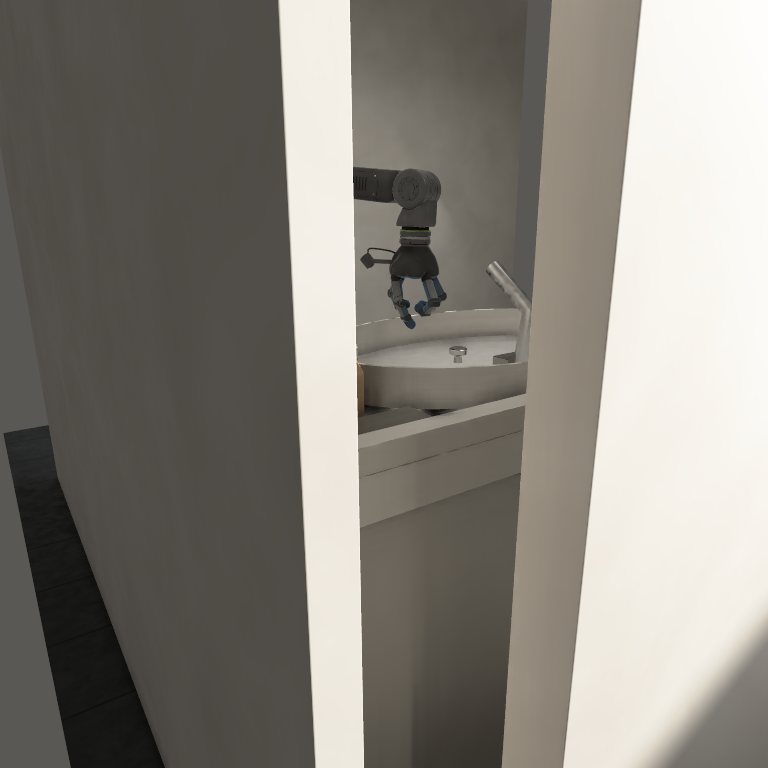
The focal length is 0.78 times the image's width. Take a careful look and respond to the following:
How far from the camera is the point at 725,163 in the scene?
0.51m

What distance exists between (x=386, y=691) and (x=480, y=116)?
14.111ft

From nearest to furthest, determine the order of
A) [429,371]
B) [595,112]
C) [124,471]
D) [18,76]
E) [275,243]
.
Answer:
[275,243] → [595,112] → [429,371] → [124,471] → [18,76]

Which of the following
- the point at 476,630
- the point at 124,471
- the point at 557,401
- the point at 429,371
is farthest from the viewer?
the point at 124,471

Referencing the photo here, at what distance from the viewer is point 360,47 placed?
148.35 inches

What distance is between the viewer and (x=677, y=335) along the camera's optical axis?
20.79 inches

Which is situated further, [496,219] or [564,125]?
[496,219]

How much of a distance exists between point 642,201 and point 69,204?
104.6cm

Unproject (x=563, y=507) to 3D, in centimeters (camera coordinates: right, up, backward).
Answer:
(16.0, -11.0, -53.8)

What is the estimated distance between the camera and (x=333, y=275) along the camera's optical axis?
1.355 feet

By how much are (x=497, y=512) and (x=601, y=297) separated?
23.43 inches

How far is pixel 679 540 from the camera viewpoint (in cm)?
62.2

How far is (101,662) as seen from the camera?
5.314 feet

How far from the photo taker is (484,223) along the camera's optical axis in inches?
184.12

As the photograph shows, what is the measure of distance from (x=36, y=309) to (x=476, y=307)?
132.04 inches

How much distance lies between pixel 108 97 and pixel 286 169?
19.51 inches

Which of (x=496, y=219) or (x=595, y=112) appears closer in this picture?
(x=595, y=112)

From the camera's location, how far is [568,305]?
497mm

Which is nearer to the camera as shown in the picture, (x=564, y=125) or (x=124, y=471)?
(x=564, y=125)

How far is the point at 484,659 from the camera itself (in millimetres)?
1070

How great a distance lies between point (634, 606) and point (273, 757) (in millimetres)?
395

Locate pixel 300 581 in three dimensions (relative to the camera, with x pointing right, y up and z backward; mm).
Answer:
(-65, -154, -470)

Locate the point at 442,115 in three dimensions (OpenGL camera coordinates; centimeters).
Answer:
(41.0, 188.3, -422.7)
